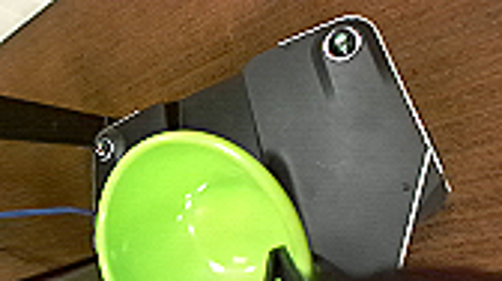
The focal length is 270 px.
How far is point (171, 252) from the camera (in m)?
0.156
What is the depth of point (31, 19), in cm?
110.2
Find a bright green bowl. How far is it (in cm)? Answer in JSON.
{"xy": [198, 213], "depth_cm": 17.0}
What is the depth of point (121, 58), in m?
0.920
